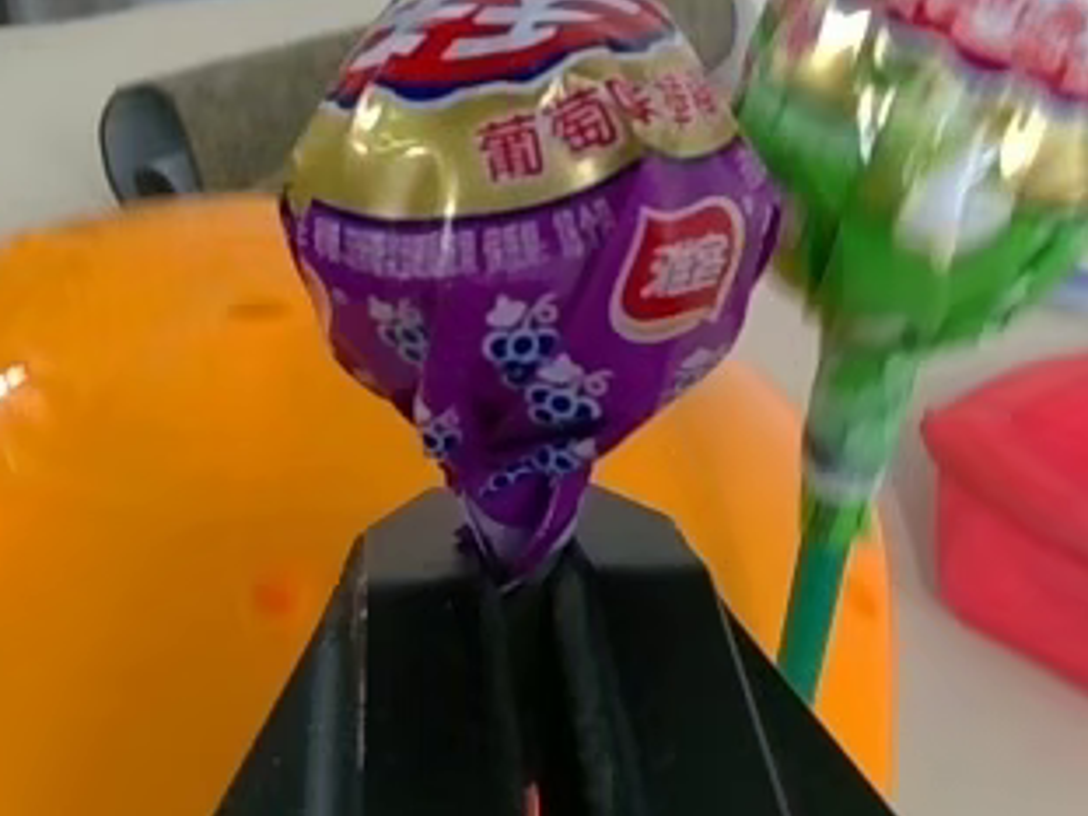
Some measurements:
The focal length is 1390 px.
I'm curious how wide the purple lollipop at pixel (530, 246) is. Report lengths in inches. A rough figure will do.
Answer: 1 inch.
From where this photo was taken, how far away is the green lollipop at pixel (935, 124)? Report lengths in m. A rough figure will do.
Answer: 0.08 metres.
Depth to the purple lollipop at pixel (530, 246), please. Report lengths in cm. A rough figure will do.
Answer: 7 centimetres.
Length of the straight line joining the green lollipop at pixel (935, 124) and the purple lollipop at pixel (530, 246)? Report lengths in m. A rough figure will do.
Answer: 0.03 metres.
